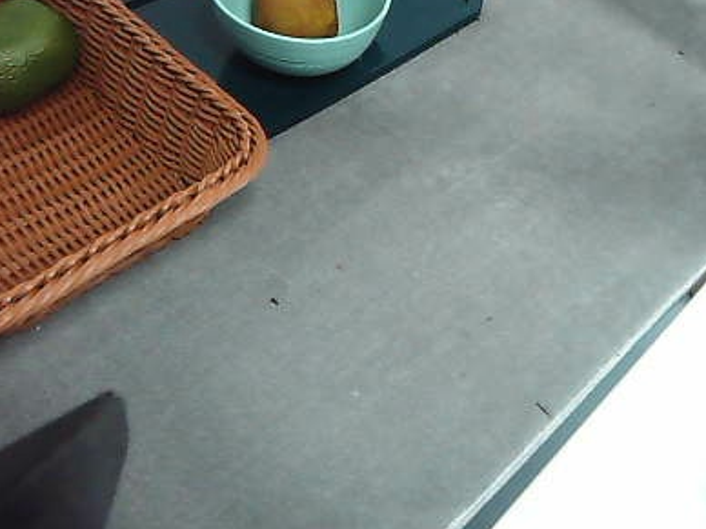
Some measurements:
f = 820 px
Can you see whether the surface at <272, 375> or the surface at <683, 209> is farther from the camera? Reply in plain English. Given the surface at <272, 375> and the surface at <683, 209>, the farther one from the lens is the surface at <683, 209>.
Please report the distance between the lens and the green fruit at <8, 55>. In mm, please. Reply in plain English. Relative to the camera, the green fruit at <8, 55> sits at a depth of 480 mm.
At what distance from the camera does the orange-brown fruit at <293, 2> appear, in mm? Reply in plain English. The orange-brown fruit at <293, 2> lies at roughly 544 mm from the camera.
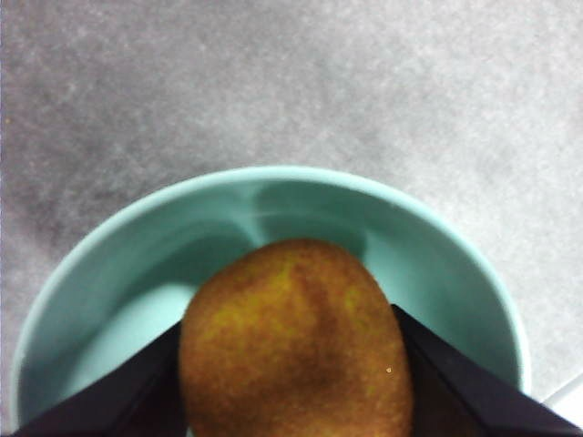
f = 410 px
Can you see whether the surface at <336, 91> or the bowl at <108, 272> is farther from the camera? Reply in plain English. Given the surface at <336, 91> and the bowl at <108, 272>, the farther one from the lens is the surface at <336, 91>.
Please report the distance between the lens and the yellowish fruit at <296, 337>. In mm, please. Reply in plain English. Relative to the camera, the yellowish fruit at <296, 337> sits at a depth of 82 mm.
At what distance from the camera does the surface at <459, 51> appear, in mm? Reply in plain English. The surface at <459, 51> lies at roughly 137 mm from the camera.
